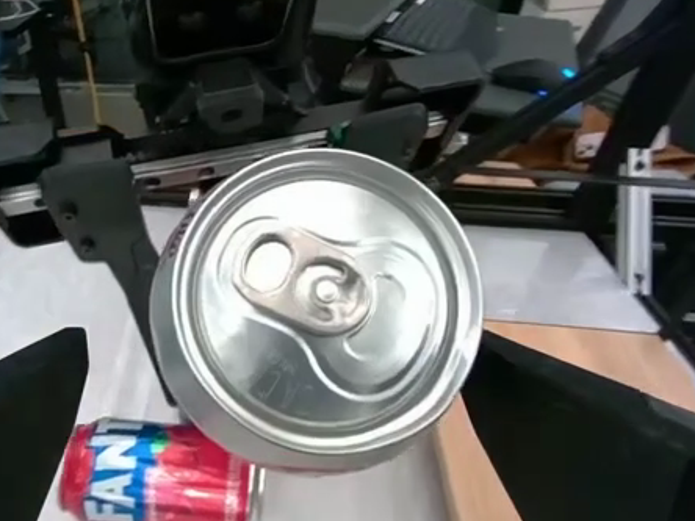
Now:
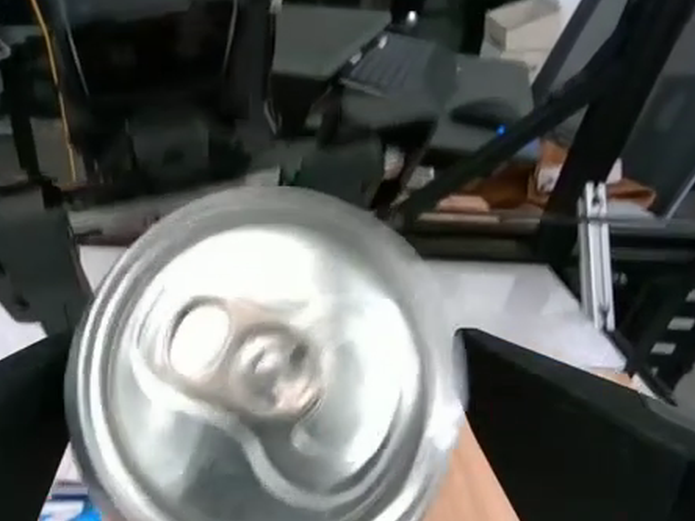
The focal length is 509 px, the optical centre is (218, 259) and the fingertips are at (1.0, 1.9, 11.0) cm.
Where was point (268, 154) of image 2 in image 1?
[316, 113]
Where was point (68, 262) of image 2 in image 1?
[133, 207]
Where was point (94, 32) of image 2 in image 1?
out of view
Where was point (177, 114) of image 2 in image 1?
[236, 73]
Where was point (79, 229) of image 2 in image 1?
[140, 178]
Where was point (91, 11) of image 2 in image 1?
out of view
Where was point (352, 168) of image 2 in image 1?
[396, 128]
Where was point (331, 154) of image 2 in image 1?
[377, 114]
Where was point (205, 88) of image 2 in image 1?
[264, 47]
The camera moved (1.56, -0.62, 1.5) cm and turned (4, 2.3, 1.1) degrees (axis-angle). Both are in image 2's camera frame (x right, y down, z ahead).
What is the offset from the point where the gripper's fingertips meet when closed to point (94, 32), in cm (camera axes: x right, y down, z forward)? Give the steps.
Match in image 1: out of view, so can't triangulate
Depth by eye ~ 12.4 cm
Right of the camera = (x - centre x) * depth / focal length = (94 - 218) * 12.4 / 509 = -3.0 cm
Down from the camera = (y - centre y) * depth / focal length = (32 - 259) * 12.4 / 509 = -5.5 cm
From the fingertips = (right, down, depth) - fingertips = (-3.0, -5.5, 12.4) - (1.0, 1.9, 11.0) = (-4.0, -7.4, 1.4) cm
Would the fingertips close on that exact spot? no
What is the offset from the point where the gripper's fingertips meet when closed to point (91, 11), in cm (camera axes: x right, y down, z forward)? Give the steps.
Match in image 1: out of view, so can't triangulate
Depth by eye ~ 12.0 cm
Right of the camera = (x - centre x) * depth / focal length = (91 - 218) * 12.0 / 509 = -3.0 cm
Down from the camera = (y - centre y) * depth / focal length = (11 - 259) * 12.0 / 509 = -5.8 cm
From the fingertips = (right, down, depth) - fingertips = (-3.0, -5.8, 12.0) - (1.0, 1.9, 11.0) = (-4.0, -7.7, 1.0) cm
Would the fingertips close on that exact spot? no
